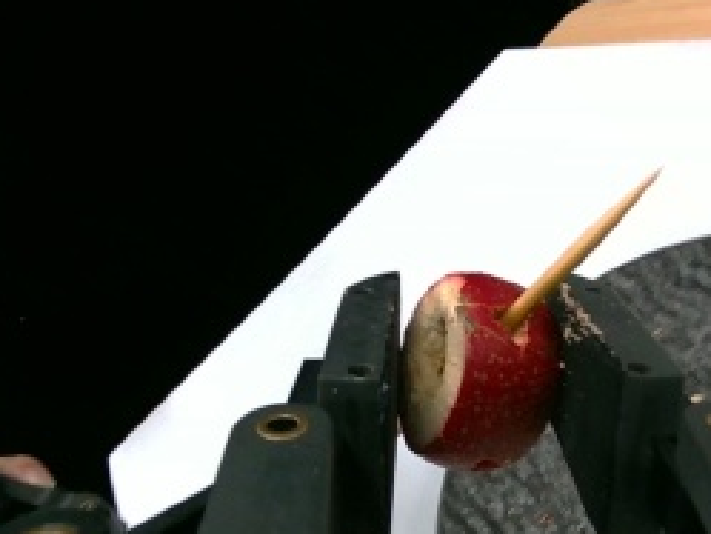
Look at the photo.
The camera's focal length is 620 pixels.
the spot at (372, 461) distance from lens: 0.07 metres
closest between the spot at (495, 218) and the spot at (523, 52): the spot at (495, 218)
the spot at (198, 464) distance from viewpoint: 0.44 metres
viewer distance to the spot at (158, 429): 0.51 metres
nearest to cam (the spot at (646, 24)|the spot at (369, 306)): the spot at (369, 306)
